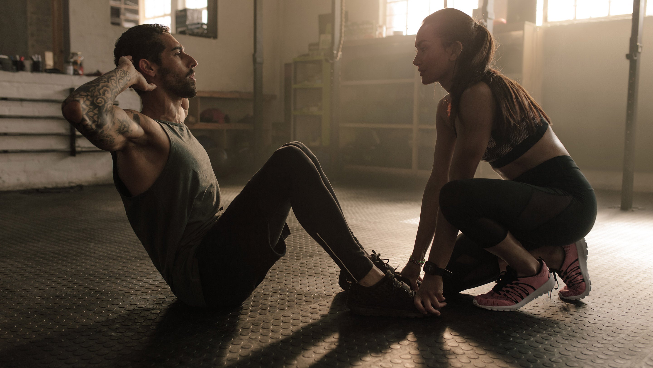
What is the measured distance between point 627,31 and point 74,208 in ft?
18.3

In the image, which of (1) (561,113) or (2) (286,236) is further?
(1) (561,113)

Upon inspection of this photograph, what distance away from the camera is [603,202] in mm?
4355

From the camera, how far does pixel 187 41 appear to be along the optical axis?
698cm

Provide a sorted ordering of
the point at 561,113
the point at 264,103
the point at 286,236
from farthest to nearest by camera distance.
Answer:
1. the point at 264,103
2. the point at 561,113
3. the point at 286,236

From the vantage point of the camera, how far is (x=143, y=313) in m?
1.65

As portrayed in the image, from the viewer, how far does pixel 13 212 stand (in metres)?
3.71

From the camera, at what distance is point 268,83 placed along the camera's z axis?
8.14 m

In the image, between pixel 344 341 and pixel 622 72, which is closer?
pixel 344 341

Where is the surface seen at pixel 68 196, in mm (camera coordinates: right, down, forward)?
(-2462, 116, 4637)

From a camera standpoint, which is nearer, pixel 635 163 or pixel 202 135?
pixel 635 163

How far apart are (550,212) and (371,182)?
14.1 ft

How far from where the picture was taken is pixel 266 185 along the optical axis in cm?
144

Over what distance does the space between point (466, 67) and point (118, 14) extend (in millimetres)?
6355

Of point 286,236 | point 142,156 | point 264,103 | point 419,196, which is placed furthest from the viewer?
point 264,103

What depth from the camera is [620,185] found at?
5.21 metres

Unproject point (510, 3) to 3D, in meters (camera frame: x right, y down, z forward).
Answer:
(2.07, -2.03, 5.48)

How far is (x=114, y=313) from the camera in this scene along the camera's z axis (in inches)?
65.1

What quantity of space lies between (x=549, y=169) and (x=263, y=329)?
3.47ft

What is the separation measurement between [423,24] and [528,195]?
645 mm

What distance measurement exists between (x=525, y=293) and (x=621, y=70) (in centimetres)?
457

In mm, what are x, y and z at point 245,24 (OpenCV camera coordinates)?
(-1288, -2528, 7734)

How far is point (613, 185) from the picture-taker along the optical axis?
5.25 m
